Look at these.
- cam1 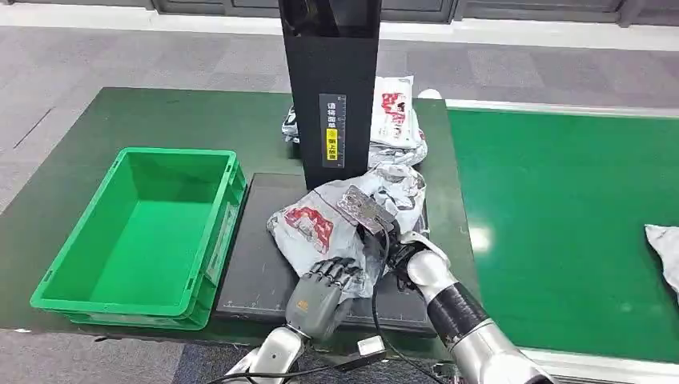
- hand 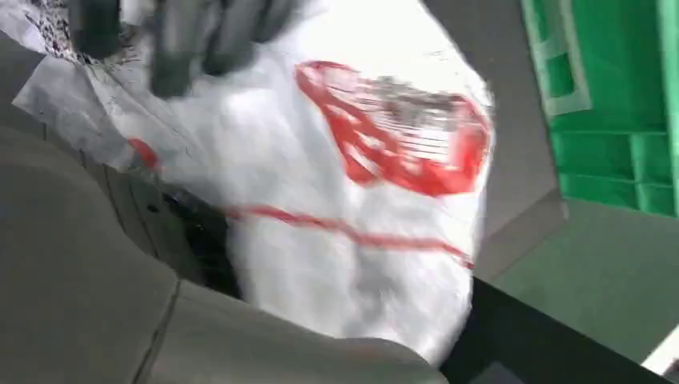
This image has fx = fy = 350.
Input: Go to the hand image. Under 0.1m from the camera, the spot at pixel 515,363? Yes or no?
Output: No.
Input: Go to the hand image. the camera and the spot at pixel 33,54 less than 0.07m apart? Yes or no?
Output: No.
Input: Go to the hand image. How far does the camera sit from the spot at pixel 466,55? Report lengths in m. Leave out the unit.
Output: 0.25
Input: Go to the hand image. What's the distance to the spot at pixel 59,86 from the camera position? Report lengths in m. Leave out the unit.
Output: 0.16
